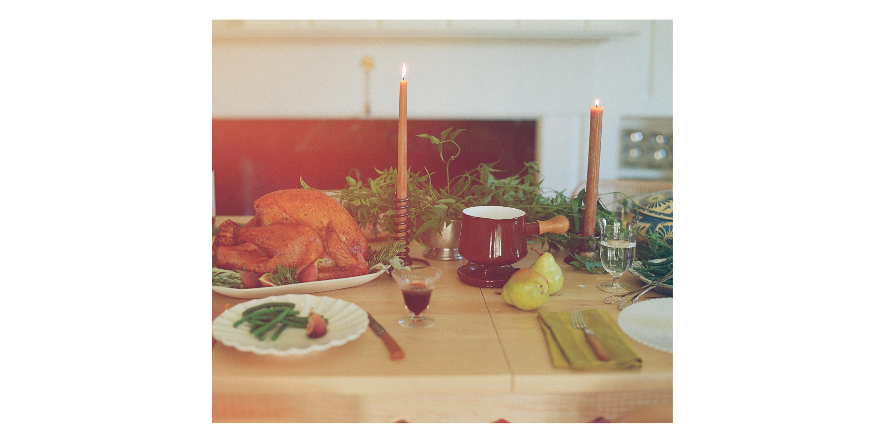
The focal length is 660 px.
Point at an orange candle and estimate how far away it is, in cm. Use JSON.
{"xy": [402, 153], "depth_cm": 133.2}
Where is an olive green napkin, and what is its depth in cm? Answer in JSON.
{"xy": [578, 345], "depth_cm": 100.2}
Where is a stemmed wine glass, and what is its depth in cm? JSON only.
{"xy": [617, 250], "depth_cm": 126.3}
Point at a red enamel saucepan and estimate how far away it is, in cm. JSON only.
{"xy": [497, 243], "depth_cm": 125.3}
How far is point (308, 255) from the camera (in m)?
1.23
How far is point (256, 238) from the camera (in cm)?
125.3
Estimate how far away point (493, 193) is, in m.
1.46
